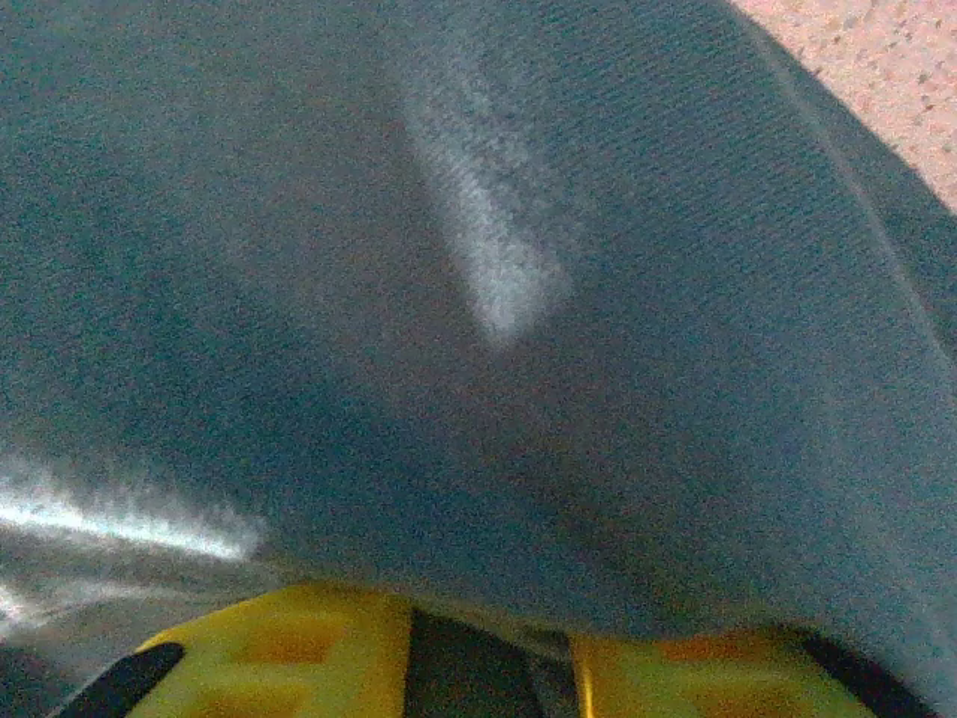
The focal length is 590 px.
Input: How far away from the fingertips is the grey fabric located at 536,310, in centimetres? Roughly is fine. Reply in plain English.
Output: The grey fabric located at 536,310 is located 5 cm from the end effector's fingertips.
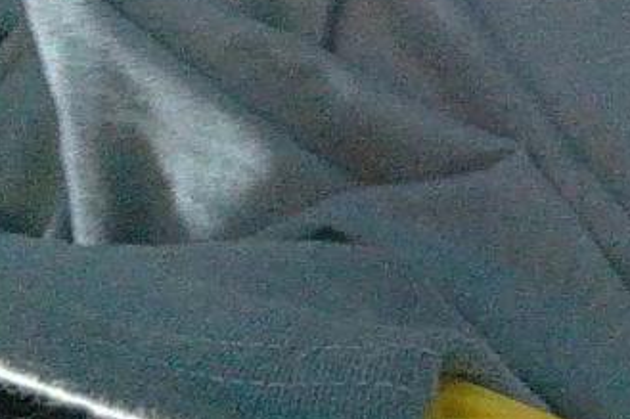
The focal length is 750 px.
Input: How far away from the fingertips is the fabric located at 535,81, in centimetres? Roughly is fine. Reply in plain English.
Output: The fabric located at 535,81 is located 13 cm from the end effector's fingertips.
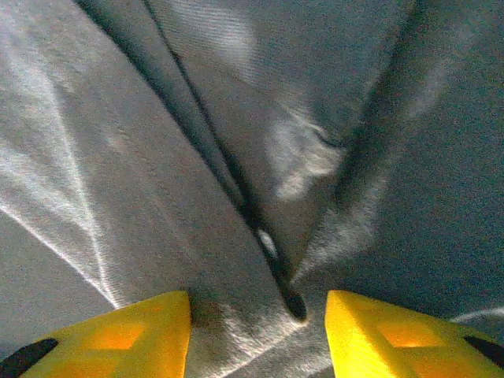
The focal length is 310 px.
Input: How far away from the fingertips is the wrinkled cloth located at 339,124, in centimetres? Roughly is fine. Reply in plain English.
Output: The wrinkled cloth located at 339,124 is located 6 cm from the end effector's fingertips.
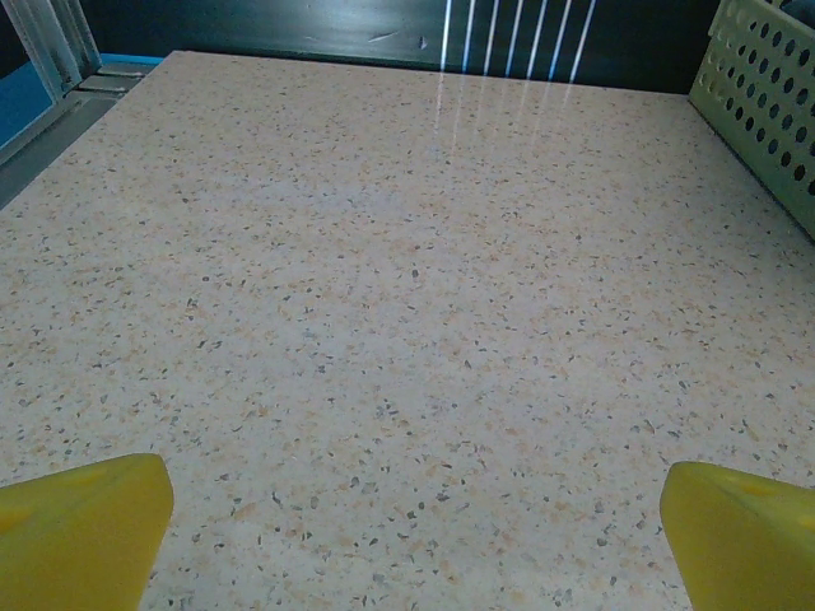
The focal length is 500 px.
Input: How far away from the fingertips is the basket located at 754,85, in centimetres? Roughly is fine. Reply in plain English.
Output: The basket located at 754,85 is located 37 cm from the end effector's fingertips.
